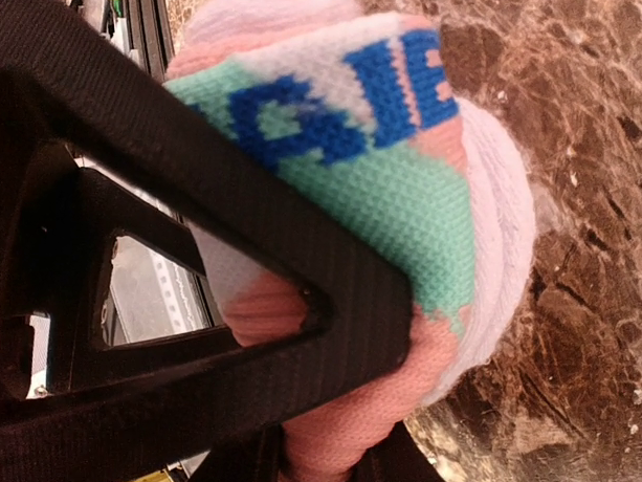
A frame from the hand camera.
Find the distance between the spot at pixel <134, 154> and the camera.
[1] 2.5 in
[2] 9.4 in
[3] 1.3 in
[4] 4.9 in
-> [3]
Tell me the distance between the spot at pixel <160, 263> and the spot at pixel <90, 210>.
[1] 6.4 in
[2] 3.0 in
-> [1]
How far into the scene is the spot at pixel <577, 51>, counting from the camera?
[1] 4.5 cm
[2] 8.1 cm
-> [1]
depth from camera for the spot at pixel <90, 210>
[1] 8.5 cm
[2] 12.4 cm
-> [1]
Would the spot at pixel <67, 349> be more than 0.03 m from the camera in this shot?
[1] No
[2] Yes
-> [2]
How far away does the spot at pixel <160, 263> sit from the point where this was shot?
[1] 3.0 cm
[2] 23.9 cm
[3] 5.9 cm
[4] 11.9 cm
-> [2]
